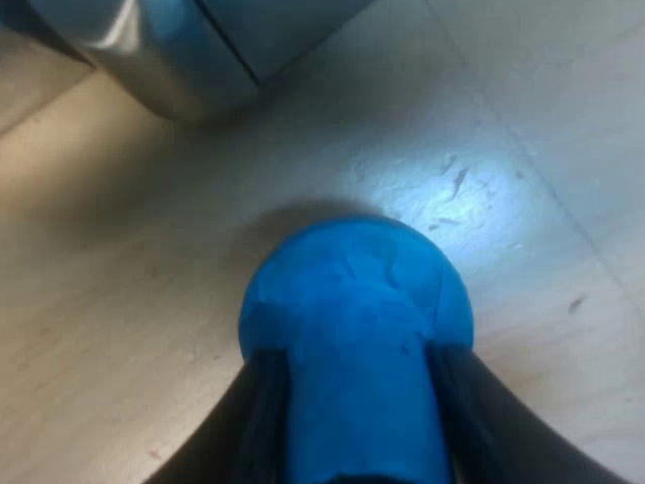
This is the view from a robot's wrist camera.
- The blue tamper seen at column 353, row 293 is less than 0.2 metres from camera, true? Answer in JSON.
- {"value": true}
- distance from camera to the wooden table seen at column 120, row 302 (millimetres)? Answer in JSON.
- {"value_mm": 157}
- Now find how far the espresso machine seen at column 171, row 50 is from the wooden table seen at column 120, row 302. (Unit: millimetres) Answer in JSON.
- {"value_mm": 72}
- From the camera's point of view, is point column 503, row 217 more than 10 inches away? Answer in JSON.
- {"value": false}
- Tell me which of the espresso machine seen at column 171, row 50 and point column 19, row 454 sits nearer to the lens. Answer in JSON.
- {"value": "espresso machine seen at column 171, row 50"}
